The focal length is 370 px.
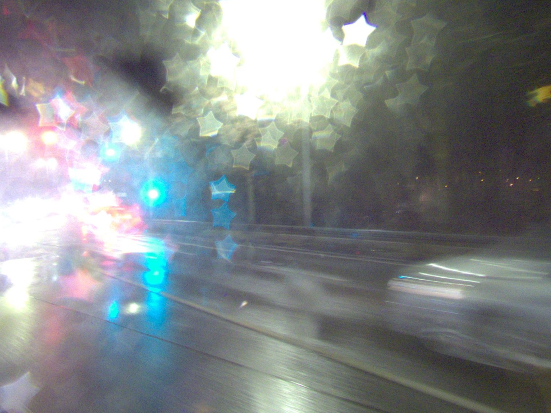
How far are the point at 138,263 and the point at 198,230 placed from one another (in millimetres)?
9629

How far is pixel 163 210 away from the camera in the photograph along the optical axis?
37.4 m

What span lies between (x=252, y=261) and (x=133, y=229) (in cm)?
1726

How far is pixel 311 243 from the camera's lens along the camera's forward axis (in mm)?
13531

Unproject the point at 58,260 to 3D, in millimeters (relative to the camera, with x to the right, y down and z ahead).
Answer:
(-6628, 1618, 10736)

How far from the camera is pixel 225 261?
420 inches

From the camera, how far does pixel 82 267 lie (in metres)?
9.53

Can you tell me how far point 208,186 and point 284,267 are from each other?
37.5 m

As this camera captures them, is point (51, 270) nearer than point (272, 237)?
Yes

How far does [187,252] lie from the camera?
42.3ft

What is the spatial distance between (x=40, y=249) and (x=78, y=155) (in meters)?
12.8

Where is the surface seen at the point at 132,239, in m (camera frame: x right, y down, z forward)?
(-9.67, 2.18, 24.33)

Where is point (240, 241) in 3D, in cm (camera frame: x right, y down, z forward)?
(-151, 150, 1594)

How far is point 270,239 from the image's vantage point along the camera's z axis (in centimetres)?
1526

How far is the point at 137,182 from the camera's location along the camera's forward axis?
4820cm

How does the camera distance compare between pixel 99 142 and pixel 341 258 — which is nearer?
pixel 341 258

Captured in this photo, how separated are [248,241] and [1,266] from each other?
8775mm

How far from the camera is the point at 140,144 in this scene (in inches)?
1004

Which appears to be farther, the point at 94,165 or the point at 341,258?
the point at 94,165

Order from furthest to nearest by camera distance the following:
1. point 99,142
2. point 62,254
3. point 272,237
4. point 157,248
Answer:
point 99,142 → point 272,237 → point 157,248 → point 62,254

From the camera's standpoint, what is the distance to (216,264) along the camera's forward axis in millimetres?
9803

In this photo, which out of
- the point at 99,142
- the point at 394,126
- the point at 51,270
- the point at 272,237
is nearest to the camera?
the point at 51,270

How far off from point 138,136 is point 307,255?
19.7 m
